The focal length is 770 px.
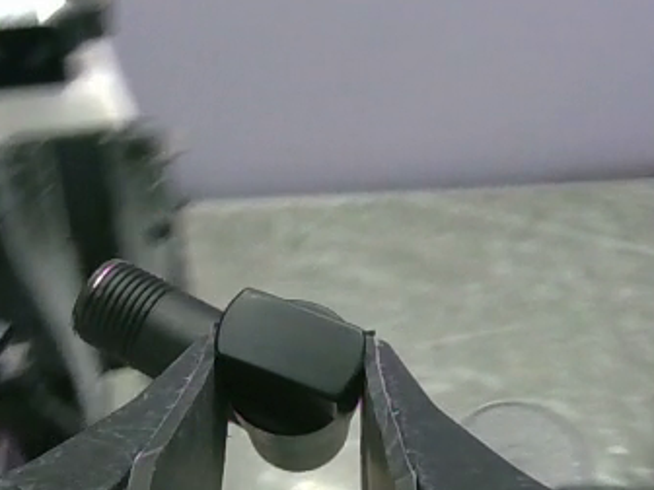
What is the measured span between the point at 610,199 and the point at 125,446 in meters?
0.886

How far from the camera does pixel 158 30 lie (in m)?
0.699

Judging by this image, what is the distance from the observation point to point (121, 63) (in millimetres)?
717

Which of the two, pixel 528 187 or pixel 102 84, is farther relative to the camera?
pixel 528 187

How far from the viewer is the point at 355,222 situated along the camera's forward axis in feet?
2.715

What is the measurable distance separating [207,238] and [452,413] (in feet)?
0.994

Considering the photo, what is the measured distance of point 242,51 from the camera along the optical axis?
2.399ft

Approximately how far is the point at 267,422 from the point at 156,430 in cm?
3.9

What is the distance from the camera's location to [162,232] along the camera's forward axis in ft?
1.000

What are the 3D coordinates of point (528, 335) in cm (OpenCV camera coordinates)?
(19.7, 8.9, 74.9)

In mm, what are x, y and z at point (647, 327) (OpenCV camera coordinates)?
(323, 84, 771)

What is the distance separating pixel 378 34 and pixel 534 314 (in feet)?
1.037

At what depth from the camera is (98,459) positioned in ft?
0.285

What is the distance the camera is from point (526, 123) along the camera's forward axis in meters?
0.862

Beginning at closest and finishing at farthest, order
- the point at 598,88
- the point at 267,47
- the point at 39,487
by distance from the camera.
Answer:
1. the point at 39,487
2. the point at 267,47
3. the point at 598,88

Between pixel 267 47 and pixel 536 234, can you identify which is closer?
pixel 267 47

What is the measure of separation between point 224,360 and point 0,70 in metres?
0.213

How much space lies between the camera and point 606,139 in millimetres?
905

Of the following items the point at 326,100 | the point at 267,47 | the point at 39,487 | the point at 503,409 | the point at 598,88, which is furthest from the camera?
the point at 598,88

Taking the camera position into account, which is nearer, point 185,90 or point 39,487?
point 39,487

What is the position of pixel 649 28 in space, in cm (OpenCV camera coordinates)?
(33.3, -22.4, 79.6)

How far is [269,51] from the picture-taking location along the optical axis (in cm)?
73.6

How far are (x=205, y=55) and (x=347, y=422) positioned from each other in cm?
63.8
